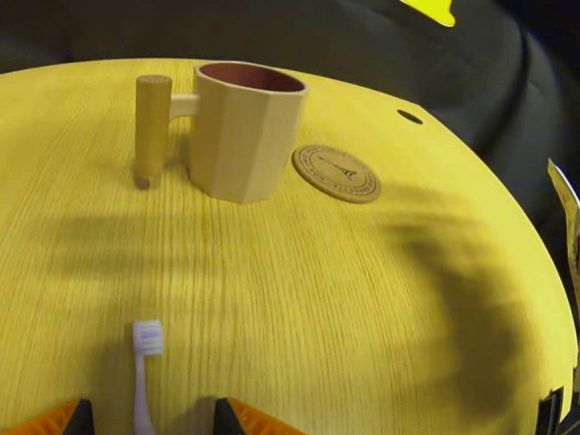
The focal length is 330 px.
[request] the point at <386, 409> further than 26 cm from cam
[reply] No.
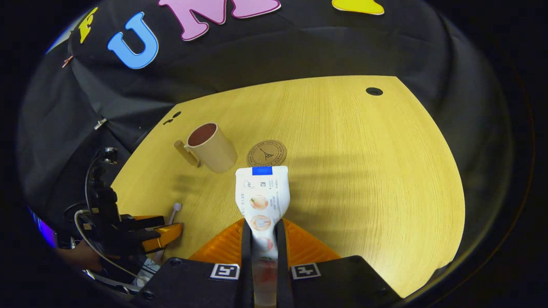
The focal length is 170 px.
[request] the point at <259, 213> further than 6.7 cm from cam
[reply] Yes.
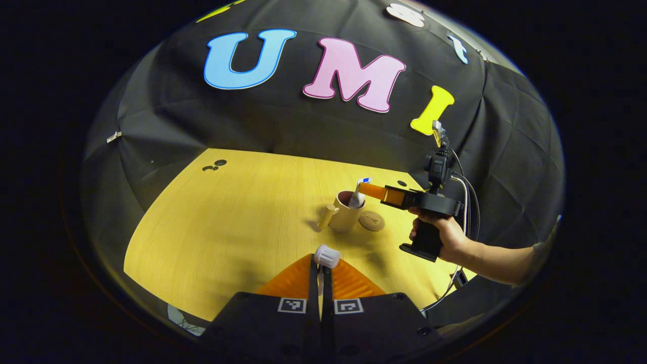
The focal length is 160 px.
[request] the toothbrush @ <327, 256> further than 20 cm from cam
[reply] No.
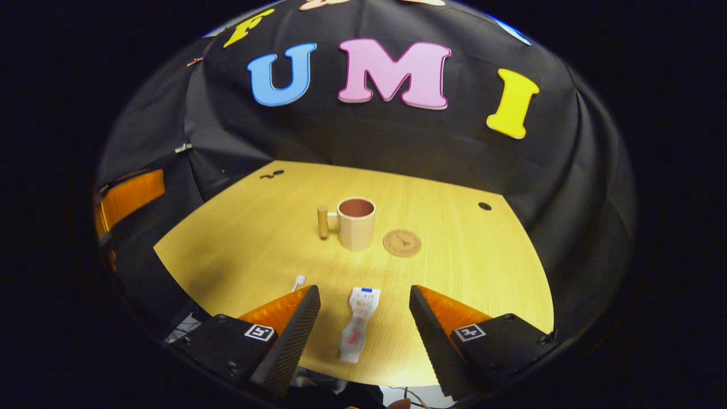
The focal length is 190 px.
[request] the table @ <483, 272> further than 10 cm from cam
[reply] Yes.
